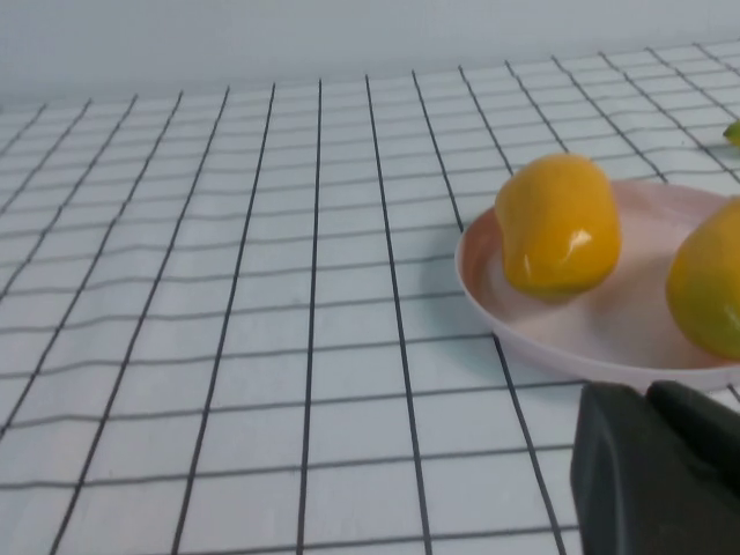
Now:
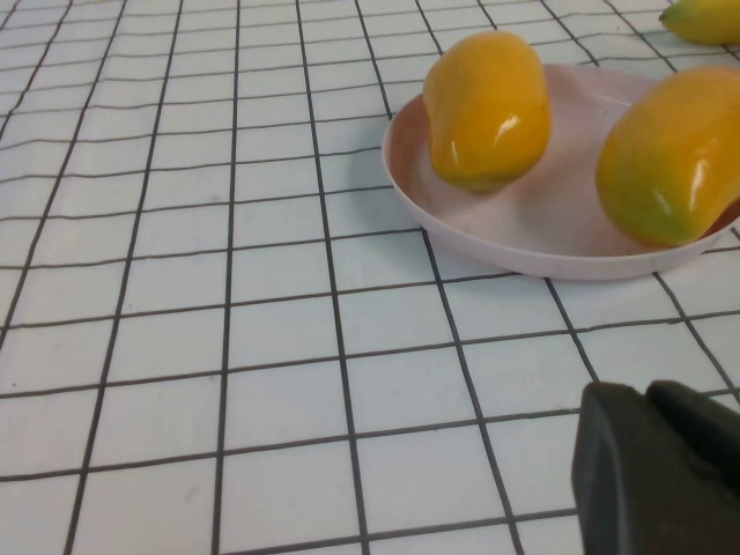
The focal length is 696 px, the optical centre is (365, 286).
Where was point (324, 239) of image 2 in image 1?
[399, 343]
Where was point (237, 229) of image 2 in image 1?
[317, 331]
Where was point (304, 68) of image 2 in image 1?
[380, 182]
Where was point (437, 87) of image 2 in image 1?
[509, 204]
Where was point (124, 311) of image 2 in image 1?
[212, 406]
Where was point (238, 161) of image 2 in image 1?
[318, 267]
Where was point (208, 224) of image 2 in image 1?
[290, 326]
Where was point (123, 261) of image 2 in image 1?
[212, 359]
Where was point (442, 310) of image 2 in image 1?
[514, 414]
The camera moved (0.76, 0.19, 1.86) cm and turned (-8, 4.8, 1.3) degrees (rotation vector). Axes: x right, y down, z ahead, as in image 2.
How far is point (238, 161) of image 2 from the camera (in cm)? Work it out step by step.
In image 1: (318, 267)
Lens distortion: small
With the camera's turn undone = (318, 267) rotated by (8, -4.8, -1.3) degrees = (256, 170)
Parallax in x = 256 - 238 = 18 px
Pixels from centre = 256 - 365 = -109 px
Depth = (focal length · move right - pixels from centre · move ahead) / parallax = (696 · 0.76 - (-109) · 1.86) / 18 = (528.96 - (-202.74)) / 18 = 731.7 / 18 = 40.7 cm
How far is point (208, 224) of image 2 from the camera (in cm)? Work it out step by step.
In image 1: (290, 326)
Lens distortion: small
With the camera's turn undone = (290, 326) rotated by (8, -4.8, -1.3) degrees = (230, 231)
Parallax in x = 230 - 208 = 22 px
Pixels from centre = 230 - 365 = -135 px
Depth = (focal length · move right - pixels from centre · move ahead) / parallax = (696 · 0.76 - (-135) · 1.86) / 22 = (528.96 - (-251.1)) / 22 = 780.06 / 22 = 35.5 cm
